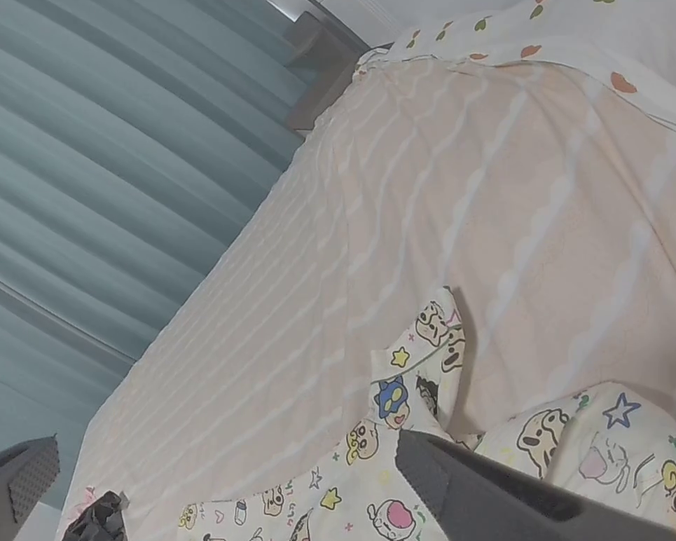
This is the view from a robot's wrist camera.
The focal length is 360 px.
Query: Depth order question: does point 464,73 come after point 142,125 going away from the camera? Reply YES or NO.
Result: NO
Query: Measure the straight-line distance from point 387,353 to point 142,125. Measure in mm. Reply in plain English.
Result: Roughly 1324mm.
Query: Depth-wise, how much farther is point 102,432 than point 256,275? Measure in mm. Reply in plain English.
Result: Point 102,432 is 228mm farther back.
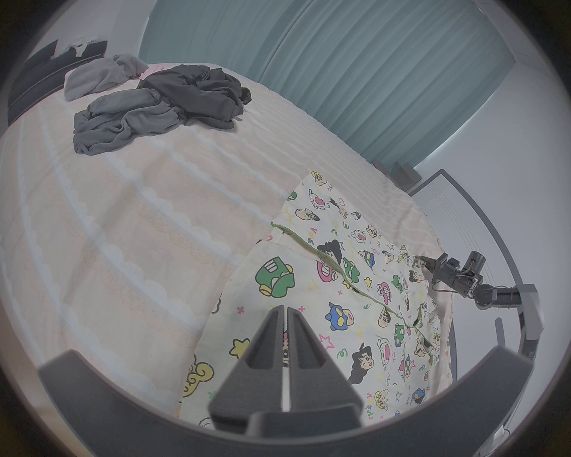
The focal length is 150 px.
Query: Depth order question: does point 282,176 come after point 311,129 going away from the camera? Reply YES or NO.
Result: NO
Query: Measure the straight-line distance from point 279,266 to point 205,276. Measure in mm. Reply in plain English.
Result: Roughly 80mm.
Query: Depth-wise, how much farther is point 284,201 than point 205,276? Measure in mm. Reply in plain English.
Result: Point 284,201 is 122mm farther back.
